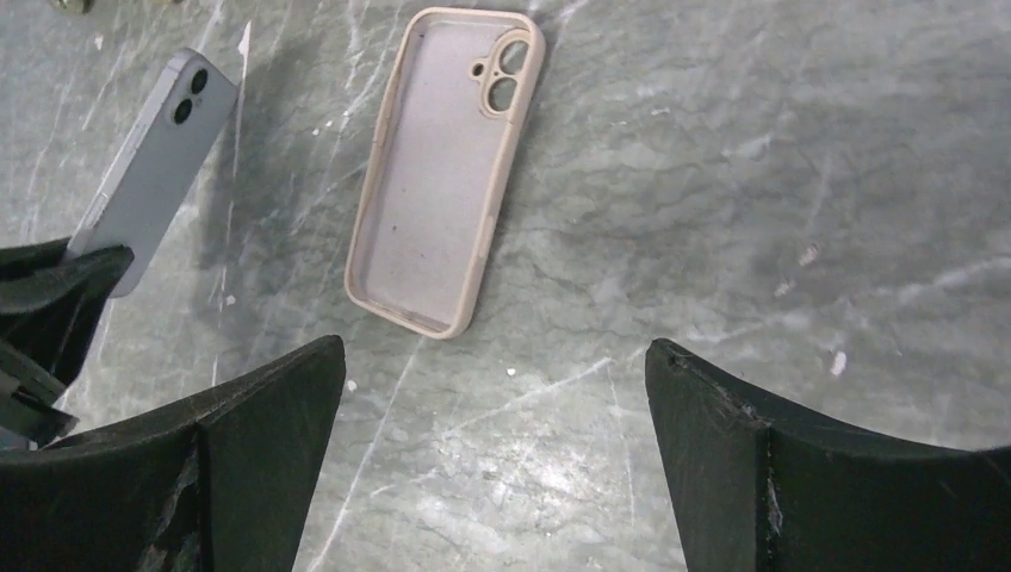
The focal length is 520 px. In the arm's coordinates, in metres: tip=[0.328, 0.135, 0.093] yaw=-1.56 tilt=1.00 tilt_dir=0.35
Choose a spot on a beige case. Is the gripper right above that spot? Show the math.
Beige case: at (447, 131)
Going straight down, the gripper lands at: (591, 335)
Gap right in the image ≈ -0.068 m
Gap up in the image ≈ 0.097 m
Image right, in the arm's axes = (cos(yaw), sin(yaw)) = (cos(-1.56), sin(-1.56)) = (0.011, -1.000)
Image up, in the arm's axes = (-sin(yaw), cos(yaw)) = (1.000, 0.011)
Move = gap right × image right + gap up × image up = -0.068 × (0.011, -1.000) + 0.097 × (1.000, 0.011) = (0.096, 0.069) m
New position = tip + move = (0.328, 0.135) + (0.096, 0.069) = (0.424, 0.204) m
Distance to move = √(0.096² + 0.069²) = 0.118 m
Lined up (within 0.02 m)? 0.118 ≥ 0.02, so no
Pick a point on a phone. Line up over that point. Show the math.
Phone: at (187, 107)
Going straight down, the gripper lands at: (591, 335)
Gap right in the image ≈ -0.206 m
Gap up in the image ≈ 0.119 m
Image right, in the arm's axes = (cos(yaw), sin(yaw)) = (cos(-1.56), sin(-1.56)) = (0.011, -1.000)
Image up, in the arm's axes = (-sin(yaw), cos(yaw)) = (1.000, 0.011)
Move = gap right × image right + gap up × image up = -0.206 × (0.011, -1.000) + 0.119 × (1.000, 0.011) = (0.117, 0.207) m
New position = tip + move = (0.328, 0.135) + (0.117, 0.207) = (0.445, 0.342) m
Distance to move = √(0.117² + 0.207²) = 0.238 m
Already lined up (within 0.02 m)? 0.238 ≥ 0.02, so no
